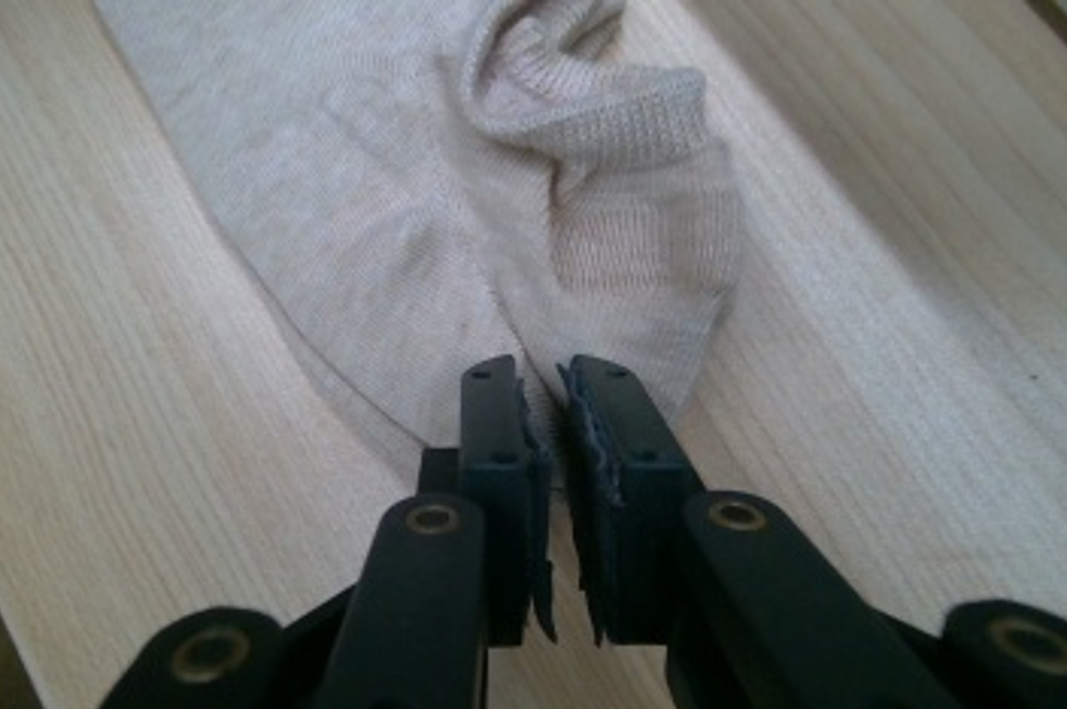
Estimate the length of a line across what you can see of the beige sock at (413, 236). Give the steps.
Real span ~ 9.5 cm
Endpoints: (228, 236), (738, 236)
Span in the image = 738 - 228 = 510 px
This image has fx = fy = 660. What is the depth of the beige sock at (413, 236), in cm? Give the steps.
Distance from the camera = focal length * real span / span in the image = 660 * 9.5 / 510 = 12.3 cm
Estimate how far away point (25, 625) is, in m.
0.12
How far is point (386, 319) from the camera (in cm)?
12.2
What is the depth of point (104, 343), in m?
0.13
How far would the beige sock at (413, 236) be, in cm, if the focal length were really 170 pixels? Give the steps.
Distance from the camera = focal length * real span / span in the image = 170 * 9.5 / 510 = 3.2 cm
